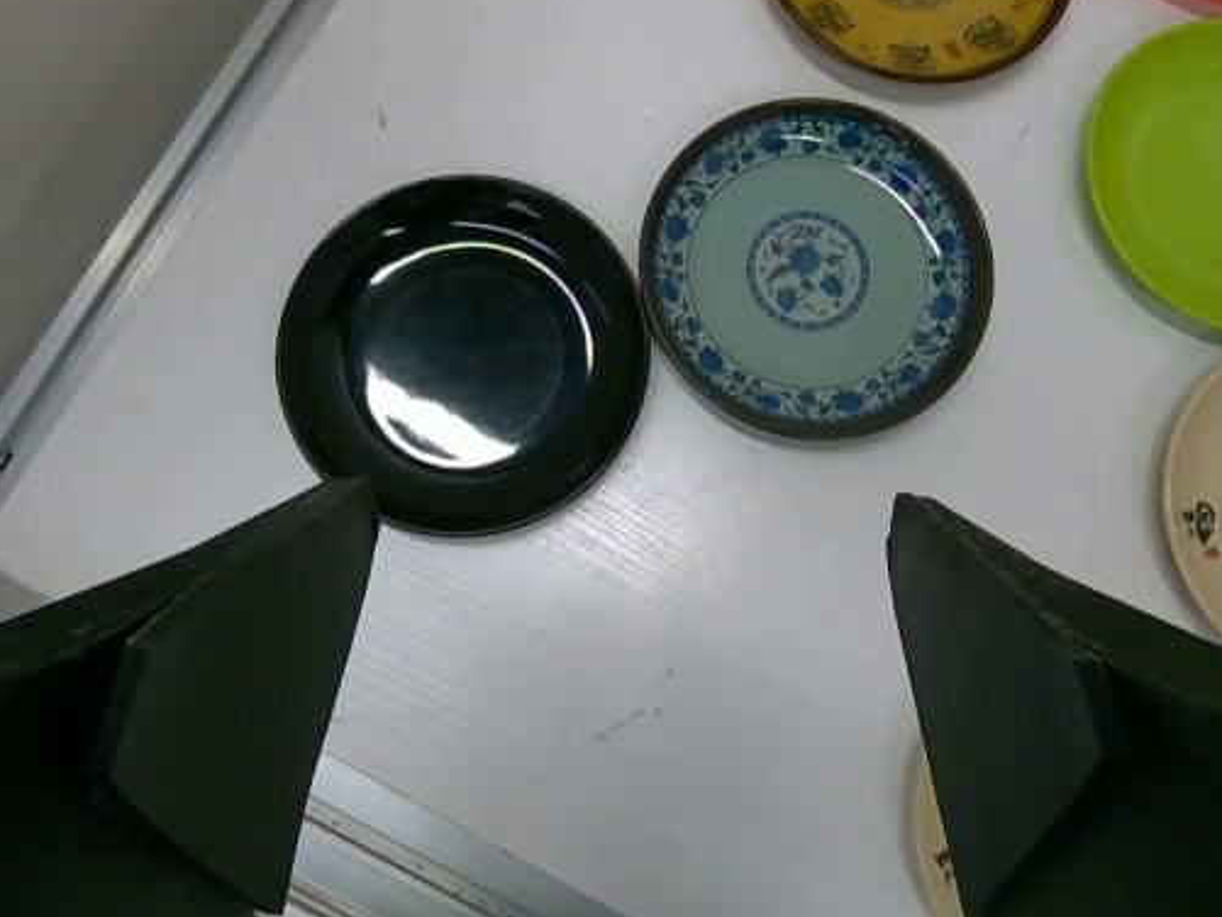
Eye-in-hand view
The distance between the camera and the glossy black plate seen at column 459, row 332 comes out to 0.397 meters.
Edge to edge, the teal-blue patterned plate seen at column 818, row 262 spans 0.149 meters.
